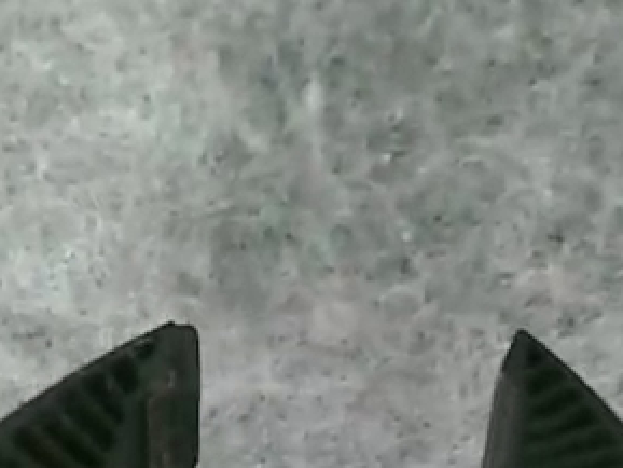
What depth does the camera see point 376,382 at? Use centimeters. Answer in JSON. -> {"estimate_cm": 13.8}
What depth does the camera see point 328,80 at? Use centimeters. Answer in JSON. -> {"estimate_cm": 11.7}
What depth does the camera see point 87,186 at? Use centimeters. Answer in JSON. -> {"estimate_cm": 12.3}
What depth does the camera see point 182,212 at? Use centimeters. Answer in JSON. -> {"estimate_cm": 12.5}
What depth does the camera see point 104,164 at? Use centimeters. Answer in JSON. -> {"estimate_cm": 12.2}
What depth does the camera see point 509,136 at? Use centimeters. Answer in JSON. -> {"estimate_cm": 12.2}
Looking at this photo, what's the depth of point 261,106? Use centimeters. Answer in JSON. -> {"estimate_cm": 11.9}
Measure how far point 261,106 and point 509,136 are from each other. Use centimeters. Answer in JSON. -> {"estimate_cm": 3.1}
